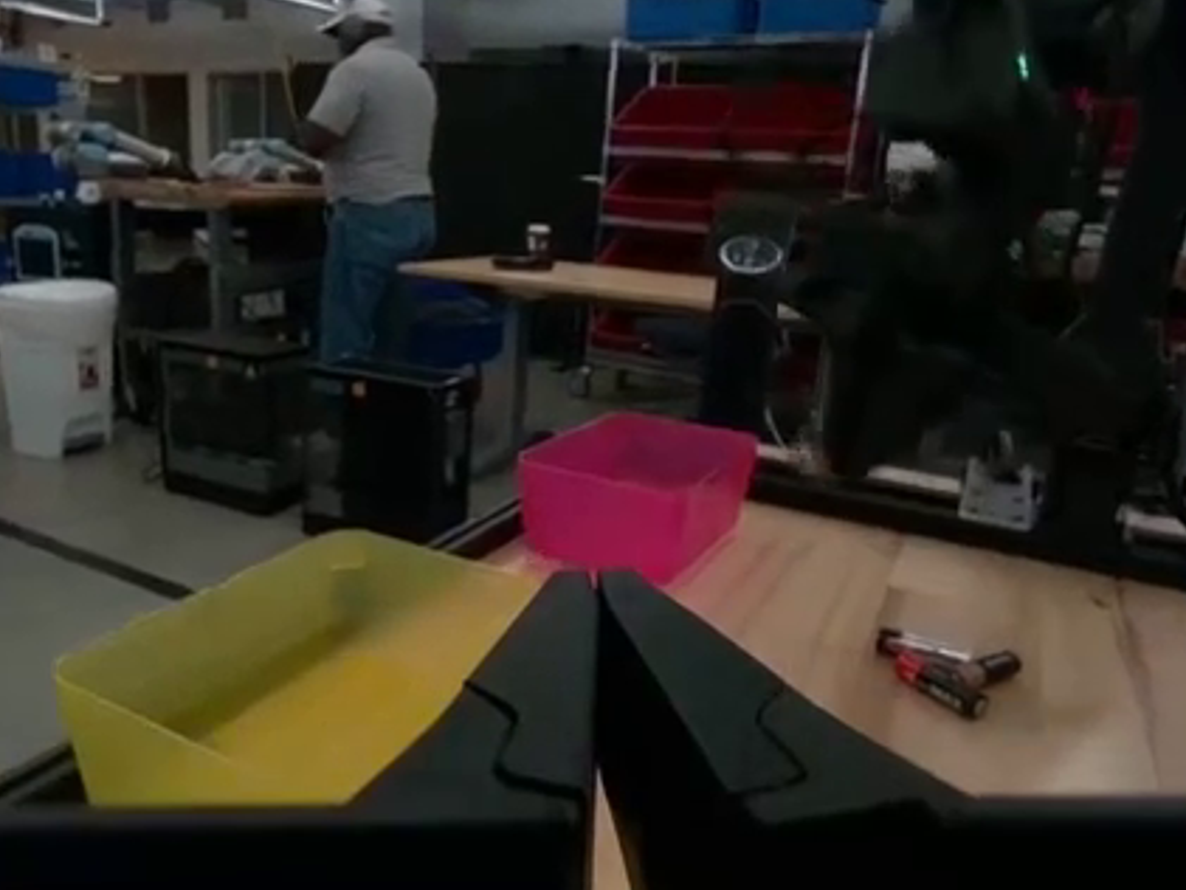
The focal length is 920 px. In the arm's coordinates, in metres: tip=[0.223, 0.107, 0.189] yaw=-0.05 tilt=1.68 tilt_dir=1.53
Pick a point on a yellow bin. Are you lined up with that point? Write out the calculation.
Yellow bin: at (260, 694)
Spot straight below the gripper: below the image
Gap right in the image ≈ -0.119 m
Gap up in the image ≈ 0.291 m
Image right, in the arm's axes = (cos(yaw), sin(yaw)) = (cos(-0.05), sin(-0.05)) = (0.999, -0.050)
Image up, in the arm's axes = (-sin(yaw), cos(yaw)) = (0.050, 0.999)
Move = gap right × image right + gap up × image up = -0.119 × (0.999, -0.050) + 0.291 × (0.050, 0.999) = (-0.104, 0.297) m
Goal = tip + move = (0.223, 0.107) + (-0.104, 0.297) = (0.119, 0.404) m
Distance to move = √((-0.104)² + 0.297²) = 0.315 m
Lined up (within 0.02 m)? 0.315 ≥ 0.02, so no
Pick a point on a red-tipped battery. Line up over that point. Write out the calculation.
Red-tipped battery: at (931, 677)
Spot straight below the gripper: below the image
Gap right in the image ≈ 0.222 m
Gap up in the image ≈ 0.338 m
Image right, in the arm's axes = (cos(yaw), sin(yaw)) = (cos(-0.05), sin(-0.05)) = (0.999, -0.050)
Image up, in the arm's axes = (-sin(yaw), cos(yaw)) = (0.050, 0.999)
Move = gap right × image right + gap up × image up = 0.222 × (0.999, -0.050) + 0.338 × (0.050, 0.999) = (0.239, 0.327) m
Goal = tip + move = (0.223, 0.107) + (0.239, 0.327) = (0.462, 0.434) m
Distance to move = √(0.239² + 0.327²) = 0.405 m
Lined up before the move (within 0.02 m)? 0.405 ≥ 0.02, so no
